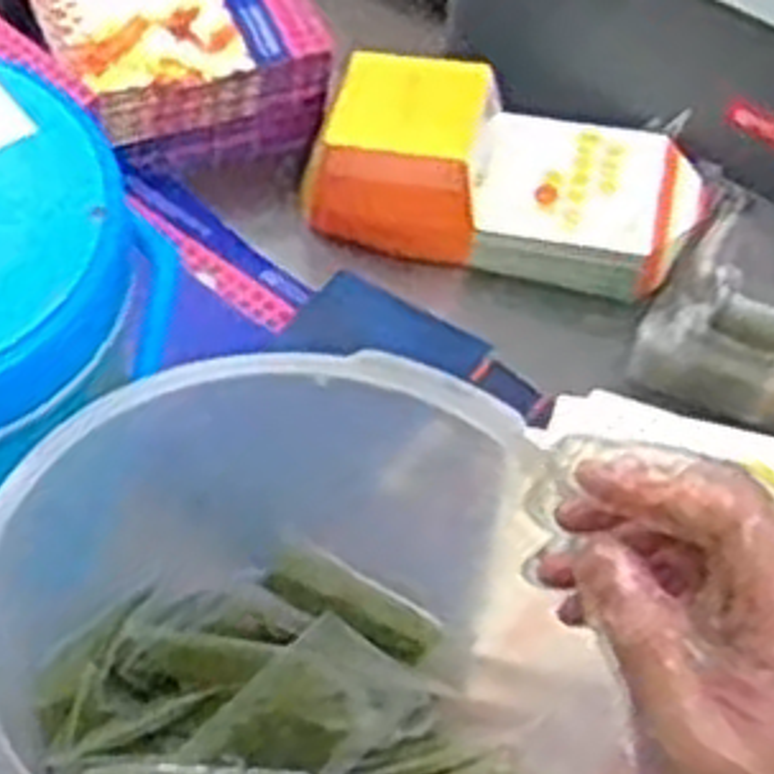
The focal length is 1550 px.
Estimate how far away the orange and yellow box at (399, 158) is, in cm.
100.0
